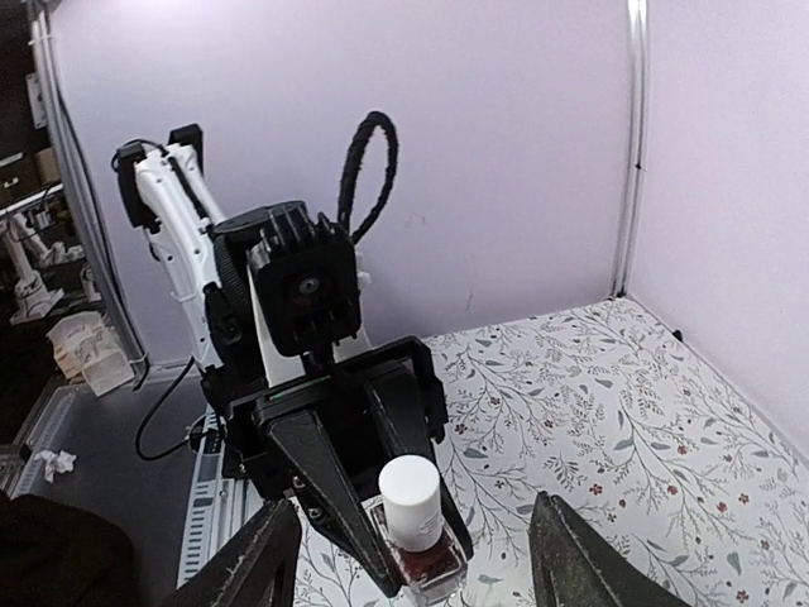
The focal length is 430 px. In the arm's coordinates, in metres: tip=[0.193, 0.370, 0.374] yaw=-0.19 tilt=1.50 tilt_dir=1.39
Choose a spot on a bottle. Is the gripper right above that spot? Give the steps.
Bottle: pixel (425, 549)
Spot straight below the gripper: (422, 585)
Error right in the picture ~ 0.002 m
Error up in the picture ~ 0.010 m
Picture right, in the arm's axes = (cos(yaw), sin(yaw)) = (cos(-0.19), sin(-0.19)) = (0.982, -0.189)
Picture up, in the arm's axes = (-sin(yaw), cos(yaw)) = (0.189, 0.982)
Move = error right * picture right + error up * picture up = 0.002 * (0.982, -0.189) + 0.010 * (0.189, 0.982) = (0.004, 0.009) m
Target = tip + move = (0.193, 0.370) + (0.004, 0.009) = (0.197, 0.379) m
Distance to move = sqrt(0.004**2 + 0.009**2) = 0.010 m
Lined up (within 0.02 m)? 0.010 < 0.02, so yes
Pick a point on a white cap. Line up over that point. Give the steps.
White cap: pixel (408, 477)
Spot straight below the gripper: (422, 585)
Error right in the picture ~ 0.000 m
Error up in the picture ~ 0.012 m
Picture right, in the arm's axes = (cos(yaw), sin(yaw)) = (cos(-0.19), sin(-0.19)) = (0.982, -0.189)
Picture up, in the arm's axes = (-sin(yaw), cos(yaw)) = (0.189, 0.982)
Move = error right * picture right + error up * picture up = 0.000 * (0.982, -0.189) + 0.012 * (0.189, 0.982) = (0.002, 0.012) m
Target = tip + move = (0.193, 0.370) + (0.002, 0.012) = (0.195, 0.382) m
Distance to move = sqrt(0.002**2 + 0.012**2) = 0.012 m
Lined up before the move (within 0.02 m)? 0.012 < 0.02, so yes
